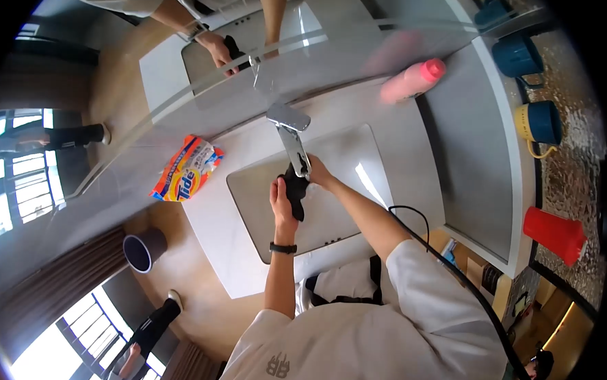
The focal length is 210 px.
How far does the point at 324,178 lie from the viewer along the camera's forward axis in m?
0.56

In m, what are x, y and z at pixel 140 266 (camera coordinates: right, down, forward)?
(-1.263, 0.571, 1.185)

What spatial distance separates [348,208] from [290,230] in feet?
0.47

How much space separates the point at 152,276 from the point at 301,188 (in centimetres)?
178.4

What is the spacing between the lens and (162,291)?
1454mm

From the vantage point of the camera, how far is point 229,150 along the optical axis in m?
0.56

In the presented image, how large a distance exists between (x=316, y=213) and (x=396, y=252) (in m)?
0.43

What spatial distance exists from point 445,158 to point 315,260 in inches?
20.90

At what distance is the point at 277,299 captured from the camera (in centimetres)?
40.3

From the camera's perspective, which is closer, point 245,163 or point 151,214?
point 245,163

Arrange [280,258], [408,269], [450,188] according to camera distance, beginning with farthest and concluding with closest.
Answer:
[450,188] → [280,258] → [408,269]

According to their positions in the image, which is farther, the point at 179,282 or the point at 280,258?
the point at 179,282

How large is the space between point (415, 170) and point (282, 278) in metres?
0.47

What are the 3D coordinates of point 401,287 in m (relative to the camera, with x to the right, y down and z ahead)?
(0.155, 0.147, 0.278)

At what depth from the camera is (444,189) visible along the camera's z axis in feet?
1.84

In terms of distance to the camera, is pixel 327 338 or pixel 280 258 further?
pixel 280 258

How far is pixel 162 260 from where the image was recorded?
144.4 cm

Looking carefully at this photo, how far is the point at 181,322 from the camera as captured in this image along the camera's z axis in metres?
1.54

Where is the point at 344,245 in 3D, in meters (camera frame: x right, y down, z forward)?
(0.121, 0.161, 0.597)

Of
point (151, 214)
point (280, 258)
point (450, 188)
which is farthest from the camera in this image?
point (151, 214)

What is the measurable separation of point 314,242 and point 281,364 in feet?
1.63

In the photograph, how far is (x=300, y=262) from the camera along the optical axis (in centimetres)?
62.4

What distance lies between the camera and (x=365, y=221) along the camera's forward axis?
442mm
